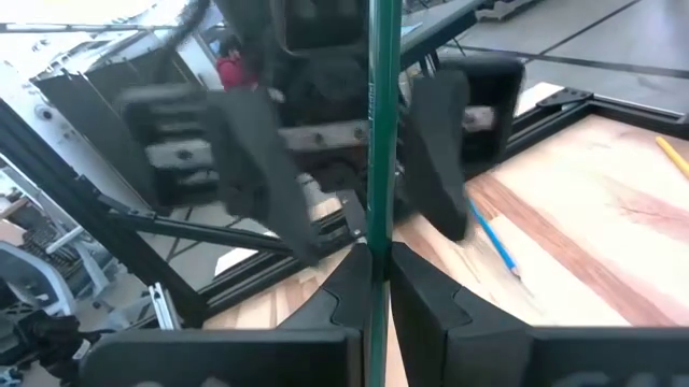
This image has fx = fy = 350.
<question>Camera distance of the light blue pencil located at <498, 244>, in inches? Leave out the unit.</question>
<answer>16.9</answer>
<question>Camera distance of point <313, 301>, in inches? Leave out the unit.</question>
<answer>2.7</answer>
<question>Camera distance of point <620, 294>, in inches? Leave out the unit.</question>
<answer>12.6</answer>
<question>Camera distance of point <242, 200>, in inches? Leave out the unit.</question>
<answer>6.3</answer>
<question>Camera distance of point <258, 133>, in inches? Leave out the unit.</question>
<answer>5.3</answer>
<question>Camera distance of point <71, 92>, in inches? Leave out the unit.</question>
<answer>122.6</answer>
